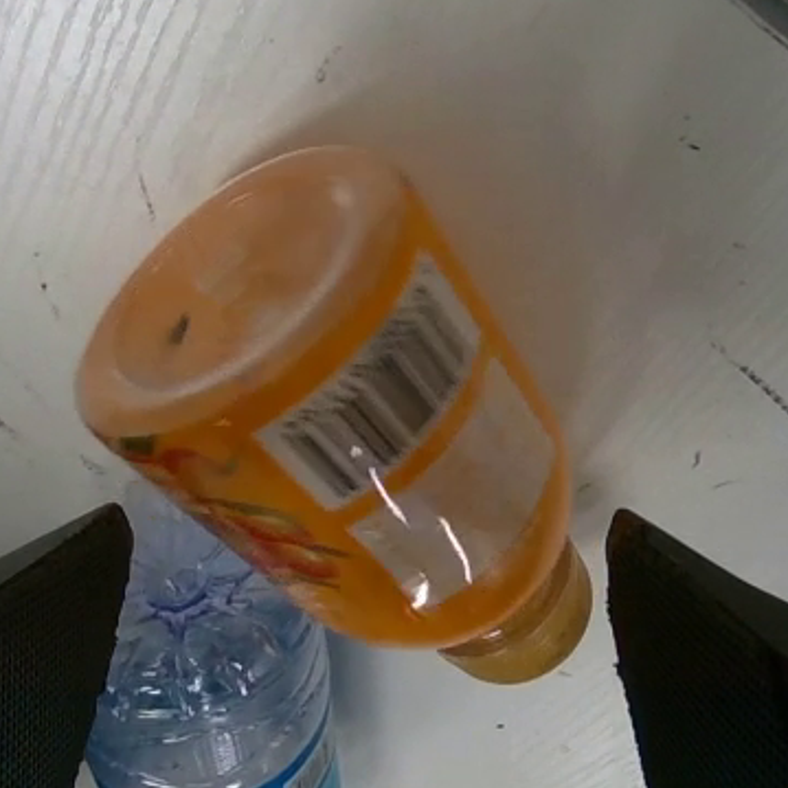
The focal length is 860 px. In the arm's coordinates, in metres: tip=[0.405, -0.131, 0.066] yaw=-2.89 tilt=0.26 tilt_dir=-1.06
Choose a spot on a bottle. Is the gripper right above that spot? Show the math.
Bottle: at (301, 365)
Where the gripper would land: (365, 519)
Gap right in the image ≈ -0.008 m
Gap up in the image ≈ 0.034 m
Image right, in the arm's axes = (cos(yaw), sin(yaw)) = (cos(-2.89), sin(-2.89)) = (-0.969, -0.249)
Image up, in the arm's axes = (-sin(yaw), cos(yaw)) = (0.249, -0.969)
Move = gap right * image right + gap up * image up = -0.008 * (-0.969, -0.249) + 0.034 * (0.249, -0.969) = (0.016, -0.031) m
Goal = tip + move = (0.405, -0.131) + (0.016, -0.031) = (0.421, -0.162) m
Length of the move = sqrt(0.016^2 + (-0.031)^2) = 0.035 m
Lined up (within 0.02 m)? 0.035 >= 0.02, so no
